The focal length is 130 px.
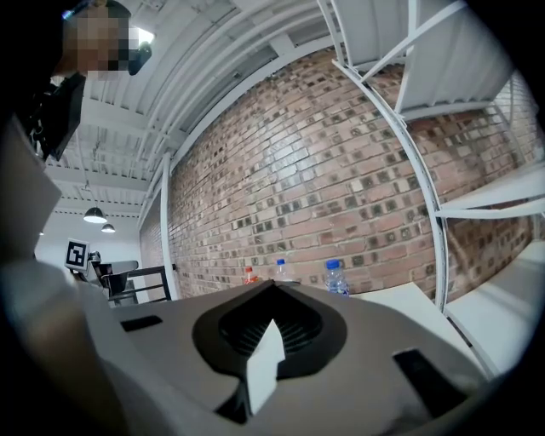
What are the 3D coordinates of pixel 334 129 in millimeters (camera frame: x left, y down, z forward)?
(-302, -417, 530)

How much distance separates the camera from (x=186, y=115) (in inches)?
53.15

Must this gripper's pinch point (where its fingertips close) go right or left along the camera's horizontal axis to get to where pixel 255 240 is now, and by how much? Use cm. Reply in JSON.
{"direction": "left", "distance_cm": 9.6}

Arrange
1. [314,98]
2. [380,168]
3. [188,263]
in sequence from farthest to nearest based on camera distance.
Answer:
[188,263], [314,98], [380,168]

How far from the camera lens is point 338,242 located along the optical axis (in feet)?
1.675

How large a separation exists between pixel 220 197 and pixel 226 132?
574 mm

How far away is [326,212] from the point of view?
543mm

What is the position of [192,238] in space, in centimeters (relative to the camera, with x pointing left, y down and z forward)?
(78.5, 23.0, 113.9)

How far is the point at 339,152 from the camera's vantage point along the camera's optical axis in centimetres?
52.0

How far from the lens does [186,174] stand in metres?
1.329

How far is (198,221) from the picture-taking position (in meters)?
1.086

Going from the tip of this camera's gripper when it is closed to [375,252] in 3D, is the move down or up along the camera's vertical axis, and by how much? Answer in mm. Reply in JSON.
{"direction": "down", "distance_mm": 101}

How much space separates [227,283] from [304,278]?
589 mm

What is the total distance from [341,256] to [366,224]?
0.173 m

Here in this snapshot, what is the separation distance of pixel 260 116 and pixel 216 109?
771 millimetres

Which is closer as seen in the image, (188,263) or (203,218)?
(203,218)

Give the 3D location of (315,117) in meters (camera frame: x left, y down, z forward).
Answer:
(-0.231, -0.527, 0.578)

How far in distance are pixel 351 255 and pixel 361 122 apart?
24.30 inches

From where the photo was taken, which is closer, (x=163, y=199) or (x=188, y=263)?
(x=188, y=263)

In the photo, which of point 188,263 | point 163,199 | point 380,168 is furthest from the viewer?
point 163,199

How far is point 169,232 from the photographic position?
1547mm

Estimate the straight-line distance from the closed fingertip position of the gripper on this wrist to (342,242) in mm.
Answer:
502

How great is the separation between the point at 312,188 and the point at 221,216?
0.660 meters

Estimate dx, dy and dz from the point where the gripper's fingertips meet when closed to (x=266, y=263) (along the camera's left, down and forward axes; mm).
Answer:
(29, 220, 584)

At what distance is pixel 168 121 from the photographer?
41.56 inches

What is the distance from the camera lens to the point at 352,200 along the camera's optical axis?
488 mm
